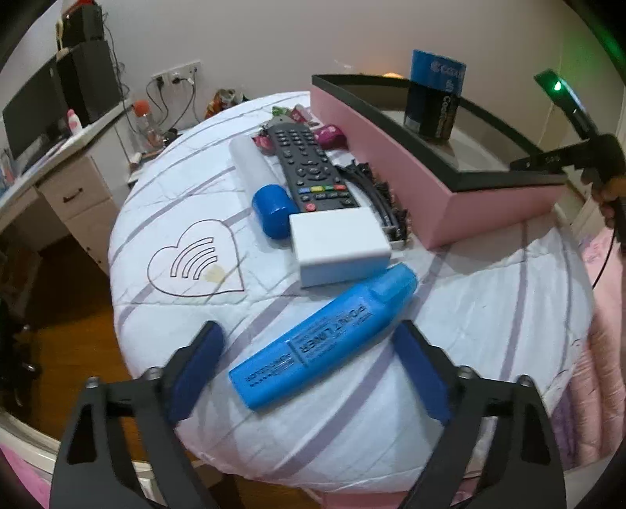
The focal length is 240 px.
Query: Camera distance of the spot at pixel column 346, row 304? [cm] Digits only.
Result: 10.9
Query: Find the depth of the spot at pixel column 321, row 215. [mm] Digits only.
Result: 137
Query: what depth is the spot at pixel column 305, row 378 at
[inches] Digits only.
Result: 3.6
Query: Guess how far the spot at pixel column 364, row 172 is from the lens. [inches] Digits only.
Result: 7.5
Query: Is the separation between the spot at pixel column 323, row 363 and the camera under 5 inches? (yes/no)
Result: Yes
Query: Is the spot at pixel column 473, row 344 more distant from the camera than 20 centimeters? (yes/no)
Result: No
